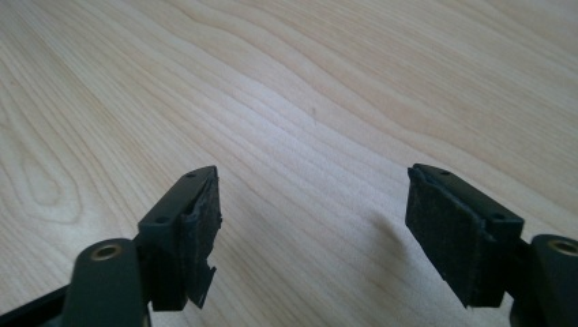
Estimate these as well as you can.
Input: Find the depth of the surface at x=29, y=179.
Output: ~12.5 cm
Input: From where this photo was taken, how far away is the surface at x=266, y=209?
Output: ~11.8 cm
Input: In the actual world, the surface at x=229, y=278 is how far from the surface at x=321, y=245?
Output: ~3.5 cm
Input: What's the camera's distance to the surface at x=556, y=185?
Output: ~12.2 cm
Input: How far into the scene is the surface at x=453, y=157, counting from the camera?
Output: ~12.8 cm
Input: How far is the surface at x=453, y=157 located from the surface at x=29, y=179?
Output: ~18.3 cm
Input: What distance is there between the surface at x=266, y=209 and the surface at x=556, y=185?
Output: ~12.1 cm
